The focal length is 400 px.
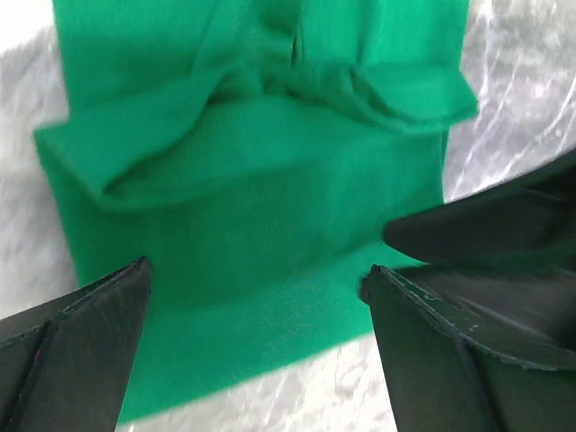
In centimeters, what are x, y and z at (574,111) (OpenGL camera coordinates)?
(22.9, 8.3, -32.4)

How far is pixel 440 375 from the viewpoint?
8.6 centimetres

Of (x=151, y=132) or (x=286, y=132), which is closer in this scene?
(x=151, y=132)

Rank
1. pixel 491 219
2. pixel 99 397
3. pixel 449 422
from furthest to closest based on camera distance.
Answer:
pixel 491 219
pixel 99 397
pixel 449 422

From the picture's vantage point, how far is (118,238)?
0.155 metres

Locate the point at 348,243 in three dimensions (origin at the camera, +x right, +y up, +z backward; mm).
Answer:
(32, -15, -211)

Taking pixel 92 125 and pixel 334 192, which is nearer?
pixel 92 125

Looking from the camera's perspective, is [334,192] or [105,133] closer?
[105,133]

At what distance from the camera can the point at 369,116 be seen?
0.193 m

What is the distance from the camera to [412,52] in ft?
0.695

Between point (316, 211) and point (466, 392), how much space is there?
0.426 feet

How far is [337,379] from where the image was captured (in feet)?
0.861

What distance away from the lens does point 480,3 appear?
0.234m

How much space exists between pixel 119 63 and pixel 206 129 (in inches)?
1.55

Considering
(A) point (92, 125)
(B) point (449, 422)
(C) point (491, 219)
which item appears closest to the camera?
(B) point (449, 422)

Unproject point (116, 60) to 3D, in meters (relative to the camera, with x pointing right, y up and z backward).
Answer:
(-0.061, 0.056, -0.140)

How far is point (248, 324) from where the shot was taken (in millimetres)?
194

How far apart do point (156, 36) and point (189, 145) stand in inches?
1.62

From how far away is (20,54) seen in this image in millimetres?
129

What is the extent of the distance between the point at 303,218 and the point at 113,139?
94 millimetres

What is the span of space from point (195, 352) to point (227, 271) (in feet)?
0.132

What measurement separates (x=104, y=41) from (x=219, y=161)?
59mm

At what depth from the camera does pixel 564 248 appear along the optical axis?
0.123 meters
